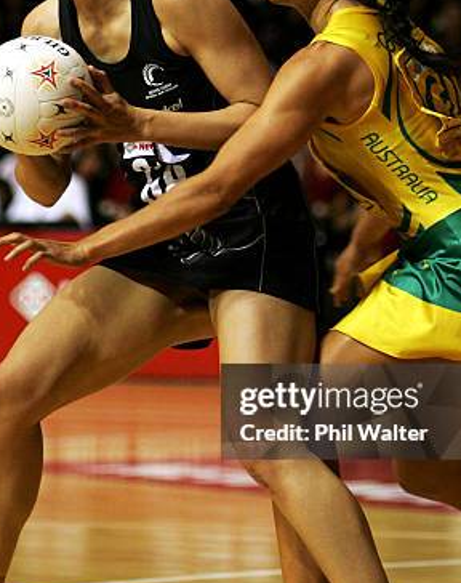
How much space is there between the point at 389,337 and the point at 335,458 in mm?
343

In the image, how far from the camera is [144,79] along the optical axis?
16.5ft

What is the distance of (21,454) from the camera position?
4.94m

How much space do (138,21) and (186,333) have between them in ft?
2.50

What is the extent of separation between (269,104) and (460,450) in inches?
36.9

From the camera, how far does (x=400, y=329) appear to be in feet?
15.7

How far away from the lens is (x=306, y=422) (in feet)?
15.8

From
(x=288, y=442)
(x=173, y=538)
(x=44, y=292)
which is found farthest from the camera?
(x=44, y=292)

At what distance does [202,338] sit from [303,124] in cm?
77

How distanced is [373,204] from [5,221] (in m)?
9.20

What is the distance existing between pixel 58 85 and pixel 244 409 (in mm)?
851

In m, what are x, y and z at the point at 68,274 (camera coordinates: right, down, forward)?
(-1.03, -0.11, 13.24)

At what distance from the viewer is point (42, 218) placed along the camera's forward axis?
13917mm

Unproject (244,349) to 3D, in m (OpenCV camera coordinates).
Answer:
(0.03, 0.13, 4.85)

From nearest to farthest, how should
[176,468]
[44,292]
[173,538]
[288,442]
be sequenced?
1. [288,442]
2. [173,538]
3. [176,468]
4. [44,292]

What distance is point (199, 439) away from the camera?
10.7m

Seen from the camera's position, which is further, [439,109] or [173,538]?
[173,538]

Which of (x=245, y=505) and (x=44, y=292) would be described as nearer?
(x=245, y=505)

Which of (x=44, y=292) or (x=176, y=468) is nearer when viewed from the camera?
(x=176, y=468)

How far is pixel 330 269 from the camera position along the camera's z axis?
40.6 feet

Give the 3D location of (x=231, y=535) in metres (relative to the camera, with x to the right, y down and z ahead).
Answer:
(0.00, 0.90, 7.78)

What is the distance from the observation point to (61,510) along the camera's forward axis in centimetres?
841

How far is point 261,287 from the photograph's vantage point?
4.93 metres
